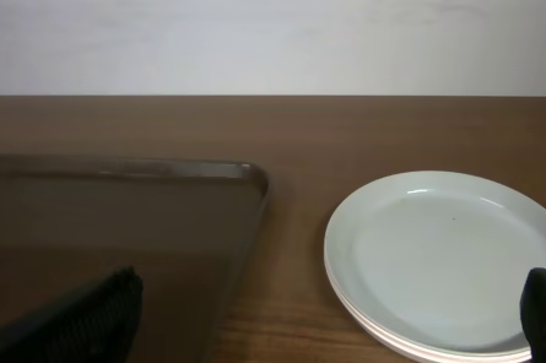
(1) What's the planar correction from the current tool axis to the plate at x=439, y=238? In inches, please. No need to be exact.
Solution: 4 inches to the right / 6 inches down
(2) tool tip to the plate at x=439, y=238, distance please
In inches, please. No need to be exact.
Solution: 10 inches
